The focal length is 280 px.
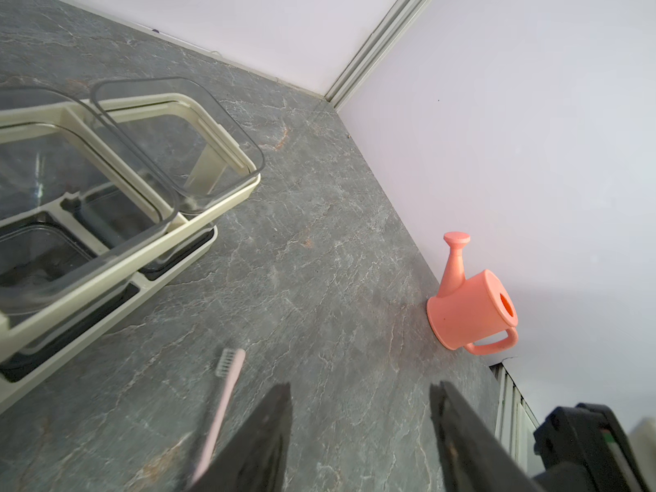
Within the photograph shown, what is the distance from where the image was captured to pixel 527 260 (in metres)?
0.53

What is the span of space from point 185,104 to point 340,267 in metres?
0.25

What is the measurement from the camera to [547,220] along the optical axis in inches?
19.58

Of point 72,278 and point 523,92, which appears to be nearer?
point 72,278

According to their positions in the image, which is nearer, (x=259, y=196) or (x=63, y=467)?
(x=63, y=467)

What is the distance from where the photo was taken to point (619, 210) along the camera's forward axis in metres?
0.43

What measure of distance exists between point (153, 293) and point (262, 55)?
45.7cm

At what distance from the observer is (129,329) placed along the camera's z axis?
0.688 ft

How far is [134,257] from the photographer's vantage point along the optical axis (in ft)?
0.46

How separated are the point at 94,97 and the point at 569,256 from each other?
0.68m

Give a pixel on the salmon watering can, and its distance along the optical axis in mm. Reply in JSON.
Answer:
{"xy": [471, 312], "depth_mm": 425}

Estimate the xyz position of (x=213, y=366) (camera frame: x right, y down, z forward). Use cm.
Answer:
(-8.8, 8.9, 23.0)

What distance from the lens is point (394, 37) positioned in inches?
23.04

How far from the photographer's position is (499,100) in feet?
1.66

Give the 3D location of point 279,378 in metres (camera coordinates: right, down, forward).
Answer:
(-0.042, 0.112, 0.259)

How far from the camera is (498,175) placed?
52.8 cm

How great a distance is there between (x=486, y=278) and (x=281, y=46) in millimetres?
526

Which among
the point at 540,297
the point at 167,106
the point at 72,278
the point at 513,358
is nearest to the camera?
the point at 72,278
